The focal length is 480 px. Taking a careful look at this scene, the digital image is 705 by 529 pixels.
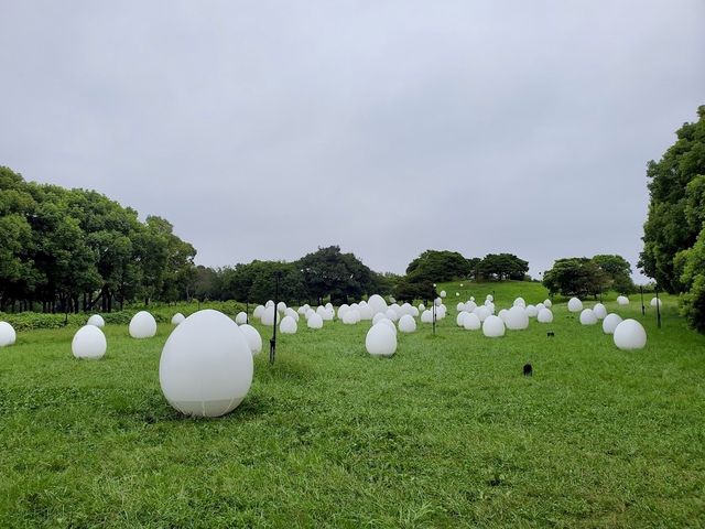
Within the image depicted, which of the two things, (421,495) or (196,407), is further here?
(196,407)

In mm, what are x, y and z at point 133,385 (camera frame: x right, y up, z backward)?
(-5058, -2790, -11031)

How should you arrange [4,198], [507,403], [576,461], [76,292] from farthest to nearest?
[76,292] > [4,198] > [507,403] > [576,461]

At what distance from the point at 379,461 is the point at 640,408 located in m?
6.03

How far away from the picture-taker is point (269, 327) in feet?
106

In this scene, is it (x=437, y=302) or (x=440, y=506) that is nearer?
(x=440, y=506)

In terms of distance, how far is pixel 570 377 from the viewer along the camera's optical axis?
12.4 m

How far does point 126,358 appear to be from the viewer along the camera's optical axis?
52.0ft

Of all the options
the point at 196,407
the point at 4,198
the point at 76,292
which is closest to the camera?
the point at 196,407

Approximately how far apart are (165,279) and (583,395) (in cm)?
4753

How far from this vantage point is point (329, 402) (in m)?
9.54

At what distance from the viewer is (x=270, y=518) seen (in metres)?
4.83

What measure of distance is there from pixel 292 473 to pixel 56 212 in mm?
33100

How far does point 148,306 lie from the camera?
146 ft

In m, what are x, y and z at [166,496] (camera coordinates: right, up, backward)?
(-2.04, -2.55, -5.25)

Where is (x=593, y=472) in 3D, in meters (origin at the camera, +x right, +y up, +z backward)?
(3.03, -2.62, -6.01)

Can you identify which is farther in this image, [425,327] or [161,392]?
[425,327]

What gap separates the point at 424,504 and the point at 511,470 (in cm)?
166

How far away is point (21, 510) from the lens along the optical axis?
16.3ft

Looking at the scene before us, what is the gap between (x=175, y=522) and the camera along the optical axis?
4754 millimetres

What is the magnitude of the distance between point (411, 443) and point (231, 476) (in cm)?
266

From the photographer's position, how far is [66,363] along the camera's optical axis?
48.2 feet

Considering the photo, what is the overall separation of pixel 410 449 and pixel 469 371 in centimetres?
716
